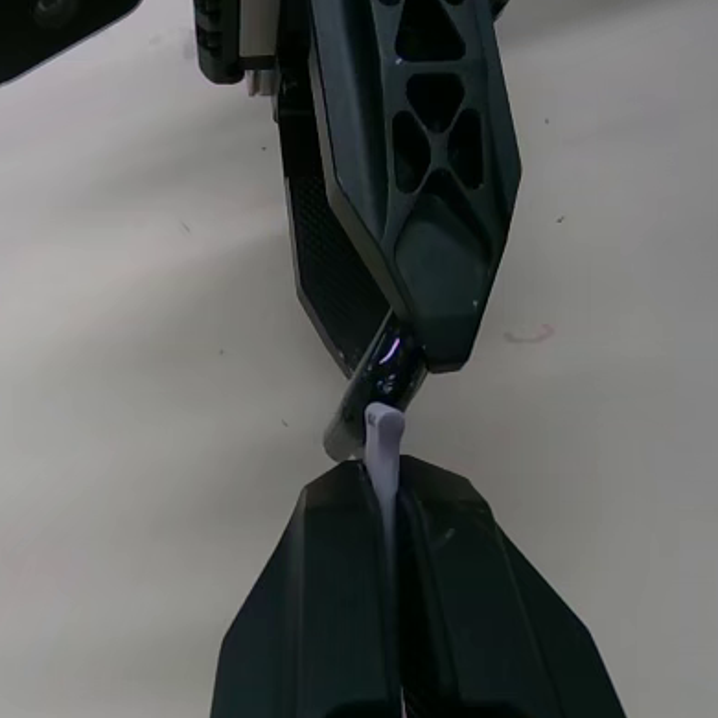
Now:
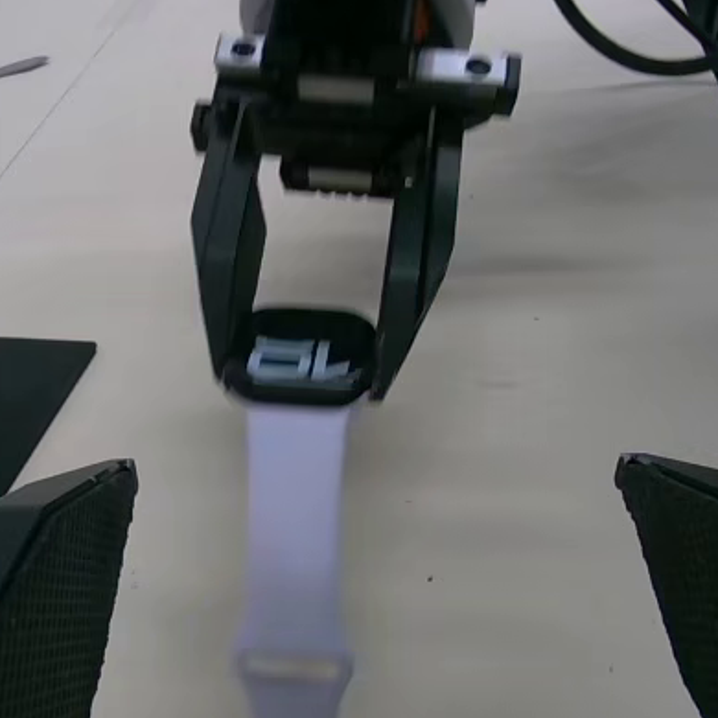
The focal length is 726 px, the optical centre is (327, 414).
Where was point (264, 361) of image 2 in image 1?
moved
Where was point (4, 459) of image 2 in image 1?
out of view
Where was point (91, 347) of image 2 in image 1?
out of view
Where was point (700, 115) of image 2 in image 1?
out of view
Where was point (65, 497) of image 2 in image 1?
on the gripper
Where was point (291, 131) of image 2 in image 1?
moved
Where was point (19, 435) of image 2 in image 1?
out of view
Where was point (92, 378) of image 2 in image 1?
out of view
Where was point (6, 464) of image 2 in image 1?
out of view
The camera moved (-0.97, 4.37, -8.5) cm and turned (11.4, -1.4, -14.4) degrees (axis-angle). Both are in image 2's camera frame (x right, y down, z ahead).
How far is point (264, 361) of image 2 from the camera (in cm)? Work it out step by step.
In image 1: it moved, so can't triangulate
Depth by eye: about 17.4 cm
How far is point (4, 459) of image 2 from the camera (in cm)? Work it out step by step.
In image 1: out of view, so can't triangulate
Depth by eye: about 28.9 cm
